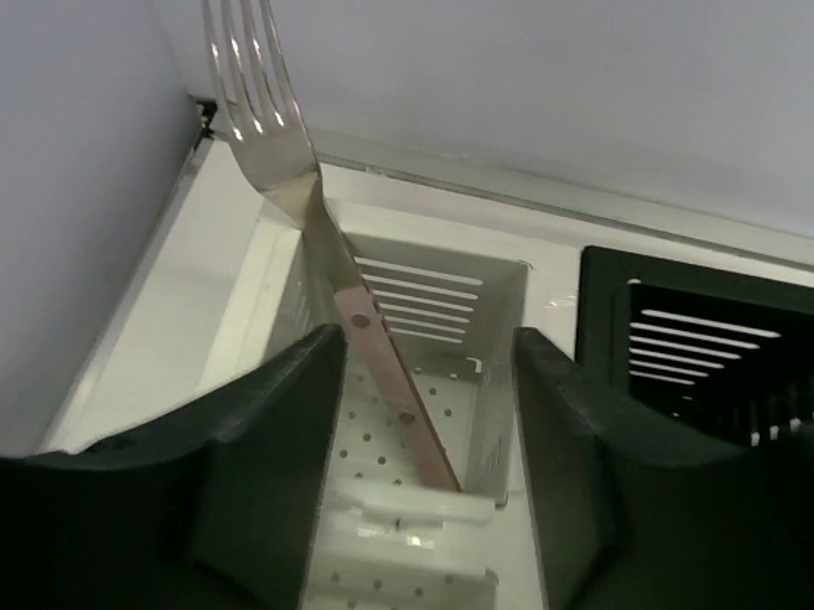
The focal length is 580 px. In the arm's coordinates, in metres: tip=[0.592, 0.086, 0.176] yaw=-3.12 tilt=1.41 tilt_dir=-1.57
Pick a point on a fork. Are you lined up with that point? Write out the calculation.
Fork: pixel (301, 191)
Spot straight below the gripper: (413, 408)
Offset right in the picture ≈ -0.039 m
Offset up in the picture ≈ 0.048 m
Picture right, in the arm's axes = (cos(yaw), sin(yaw)) = (cos(-3.12), sin(-3.12)) = (-1.000, -0.022)
Picture up, in the arm's axes = (-sin(yaw), cos(yaw)) = (0.022, -1.000)
Move = offset right × picture right + offset up × picture up = -0.039 × (-1.000, -0.022) + 0.048 × (0.022, -1.000) = (0.040, -0.047) m
Target = tip + move = (0.592, 0.086) + (0.040, -0.047) = (0.632, 0.039) m
Length of the move = √(0.040² + (-0.047)²) = 0.062 m
Lined up (within 0.02 m)? 0.062 ≥ 0.02, so no
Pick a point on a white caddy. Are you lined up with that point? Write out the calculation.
White caddy: pixel (470, 270)
Spot straight below the gripper: (413, 408)
Offset right in the picture ≈ 0.016 m
Offset up in the picture ≈ 0.037 m
Picture right, in the arm's axes = (cos(yaw), sin(yaw)) = (cos(-3.12), sin(-3.12)) = (-1.000, -0.022)
Picture up, in the arm's axes = (-sin(yaw), cos(yaw)) = (0.022, -1.000)
Move = offset right × picture right + offset up × picture up = 0.016 × (-1.000, -0.022) + 0.037 × (0.022, -1.000) = (-0.015, -0.037) m
Target = tip + move = (0.592, 0.086) + (-0.015, -0.037) = (0.577, 0.049) m
Length of the move = √((-0.015)² + (-0.037)²) = 0.040 m
Lined up (within 0.02 m)? 0.040 ≥ 0.02, so no
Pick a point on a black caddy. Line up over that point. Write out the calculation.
Black caddy: pixel (690, 296)
Spot straight below the gripper: (413, 408)
Offset right in the picture ≈ 0.089 m
Offset up in the picture ≈ 0.028 m
Picture right, in the arm's axes = (cos(yaw), sin(yaw)) = (cos(-3.12), sin(-3.12)) = (-1.000, -0.022)
Picture up, in the arm's axes = (-sin(yaw), cos(yaw)) = (0.022, -1.000)
Move = offset right × picture right + offset up × picture up = 0.089 × (-1.000, -0.022) + 0.028 × (0.022, -1.000) = (-0.088, -0.030) m
Target = tip + move = (0.592, 0.086) + (-0.088, -0.030) = (0.504, 0.056) m
Length of the move = √((-0.088)² + (-0.030)²) = 0.093 m
Already lined up (within 0.02 m)? 0.093 ≥ 0.02, so no
